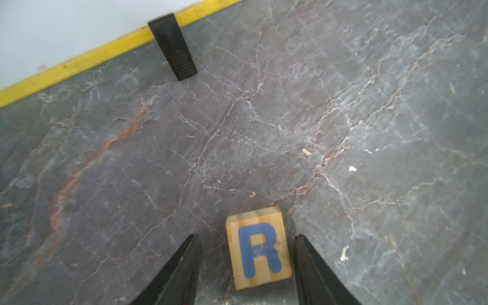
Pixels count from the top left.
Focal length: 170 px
For pointing at the whiteboard at pixel <52, 32>, the required shift in the wrist image is up.
In the left-right direction, the whiteboard at pixel <52, 32> is displaced from the claw by 8 cm left.
In the pointing direction, the distance still to close between the jaws and the whiteboard at pixel <52, 32> is 2 cm.
